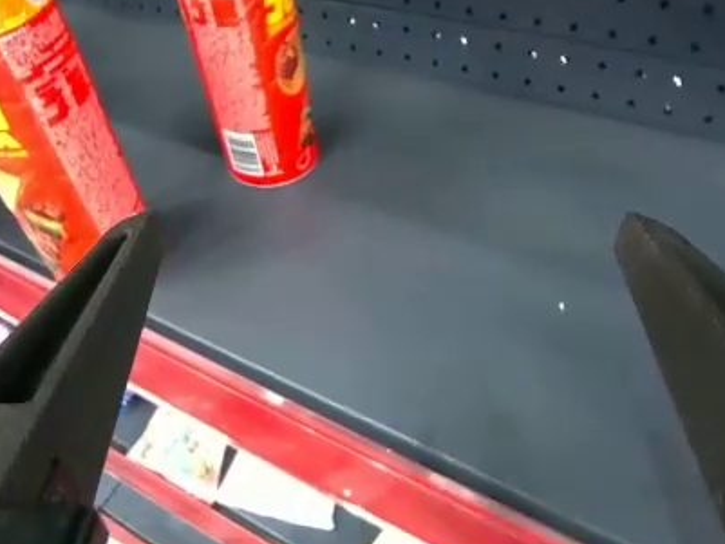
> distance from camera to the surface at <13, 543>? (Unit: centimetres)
6.2 centimetres
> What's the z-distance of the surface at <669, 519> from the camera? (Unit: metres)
0.246 metres
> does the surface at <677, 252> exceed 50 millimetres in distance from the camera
yes
